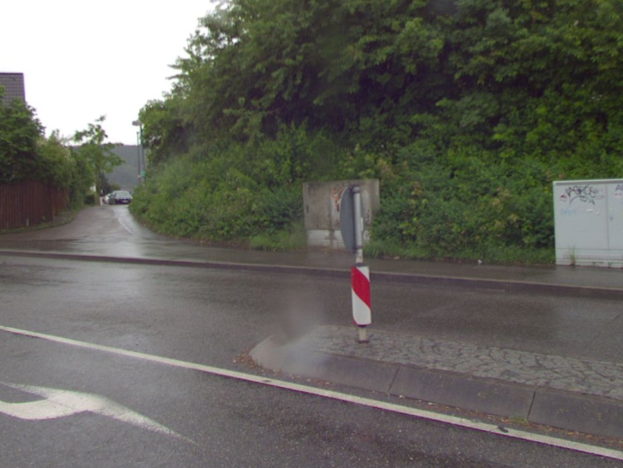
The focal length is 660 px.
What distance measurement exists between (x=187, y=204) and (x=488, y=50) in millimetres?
9488

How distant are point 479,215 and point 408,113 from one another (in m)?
4.64

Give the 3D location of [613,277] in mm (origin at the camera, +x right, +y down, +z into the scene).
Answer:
(5297, 717, 12023)

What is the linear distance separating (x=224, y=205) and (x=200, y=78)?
225 inches

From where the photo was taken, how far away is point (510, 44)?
15.3 metres

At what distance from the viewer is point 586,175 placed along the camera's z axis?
1439 centimetres

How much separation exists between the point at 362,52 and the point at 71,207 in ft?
67.4

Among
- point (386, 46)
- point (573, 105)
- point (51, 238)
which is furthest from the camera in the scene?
point (51, 238)

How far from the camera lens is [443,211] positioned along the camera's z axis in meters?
13.8

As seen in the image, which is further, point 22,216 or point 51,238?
point 22,216

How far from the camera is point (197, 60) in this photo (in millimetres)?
22528

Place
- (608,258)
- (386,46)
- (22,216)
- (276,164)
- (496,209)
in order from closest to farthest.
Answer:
(608,258)
(496,209)
(386,46)
(276,164)
(22,216)

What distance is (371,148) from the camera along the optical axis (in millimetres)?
17148

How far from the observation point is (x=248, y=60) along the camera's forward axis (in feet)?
58.8

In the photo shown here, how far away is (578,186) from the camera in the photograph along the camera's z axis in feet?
40.2

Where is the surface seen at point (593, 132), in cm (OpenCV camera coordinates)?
(644, -228, 1541)

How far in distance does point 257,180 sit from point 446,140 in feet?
17.6

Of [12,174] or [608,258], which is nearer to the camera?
[608,258]

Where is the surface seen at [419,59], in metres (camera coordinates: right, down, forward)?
(2.56, -4.04, 15.69)

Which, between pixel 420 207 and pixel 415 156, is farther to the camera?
pixel 415 156

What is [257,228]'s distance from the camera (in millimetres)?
16520

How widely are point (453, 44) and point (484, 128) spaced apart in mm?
2097

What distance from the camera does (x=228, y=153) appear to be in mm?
20626
